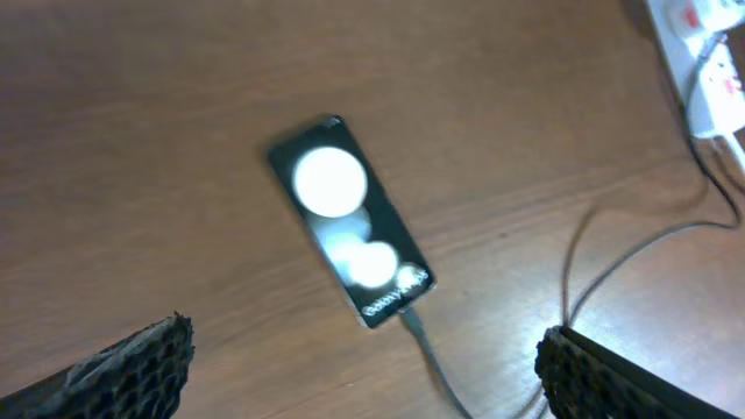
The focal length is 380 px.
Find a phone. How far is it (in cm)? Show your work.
Pixel: (357, 232)
Edge pixels: (300, 131), (403, 308)
Size in the image = √((403 - 300)² + (308 - 131)²) = 205 px
True size ≈ 16.6 cm
Depth = focal length × true size / size in the image = 380 × 16.6 / 205 = 30.8 cm
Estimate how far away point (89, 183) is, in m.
0.27
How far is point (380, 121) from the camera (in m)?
0.33
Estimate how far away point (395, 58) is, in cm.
33.9
